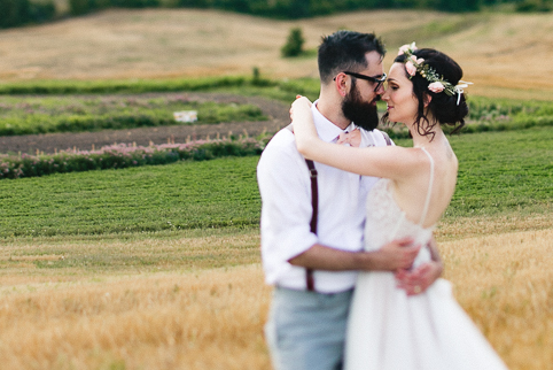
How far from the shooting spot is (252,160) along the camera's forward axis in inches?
1386

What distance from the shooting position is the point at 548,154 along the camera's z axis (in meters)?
31.5

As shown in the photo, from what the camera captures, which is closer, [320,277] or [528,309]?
[320,277]

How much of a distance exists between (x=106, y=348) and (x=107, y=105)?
46967 mm

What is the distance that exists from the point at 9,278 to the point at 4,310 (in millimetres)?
6102

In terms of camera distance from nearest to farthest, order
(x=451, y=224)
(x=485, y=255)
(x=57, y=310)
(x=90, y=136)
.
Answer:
(x=57, y=310)
(x=485, y=255)
(x=451, y=224)
(x=90, y=136)

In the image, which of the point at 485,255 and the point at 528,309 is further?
the point at 485,255

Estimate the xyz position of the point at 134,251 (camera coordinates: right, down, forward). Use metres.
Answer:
(-3.14, 1.52, 20.05)

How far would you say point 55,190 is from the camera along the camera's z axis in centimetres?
3003

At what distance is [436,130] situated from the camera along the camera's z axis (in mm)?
5183

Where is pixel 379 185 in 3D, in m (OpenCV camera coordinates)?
(0.61, 0.00, 4.97)

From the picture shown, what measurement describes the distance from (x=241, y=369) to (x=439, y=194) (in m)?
2.54

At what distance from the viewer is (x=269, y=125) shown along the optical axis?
44.2 meters

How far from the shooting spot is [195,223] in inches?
928

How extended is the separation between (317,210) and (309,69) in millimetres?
71734

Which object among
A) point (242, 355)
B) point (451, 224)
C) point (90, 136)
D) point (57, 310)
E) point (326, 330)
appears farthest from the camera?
point (90, 136)

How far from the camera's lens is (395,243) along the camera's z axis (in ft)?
15.6

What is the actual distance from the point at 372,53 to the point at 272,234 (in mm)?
1308

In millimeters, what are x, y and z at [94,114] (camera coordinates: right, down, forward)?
(-9587, -3759, 48382)

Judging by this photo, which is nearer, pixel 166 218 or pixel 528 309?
pixel 528 309

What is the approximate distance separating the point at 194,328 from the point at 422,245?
401 centimetres

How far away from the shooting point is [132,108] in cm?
5076

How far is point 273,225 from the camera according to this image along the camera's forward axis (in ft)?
15.8
